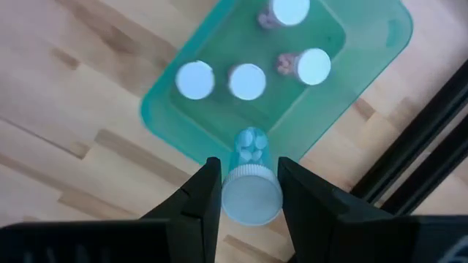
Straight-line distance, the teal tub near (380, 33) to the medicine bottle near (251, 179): 7 inches.
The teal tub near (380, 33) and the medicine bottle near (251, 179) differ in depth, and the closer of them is the medicine bottle.
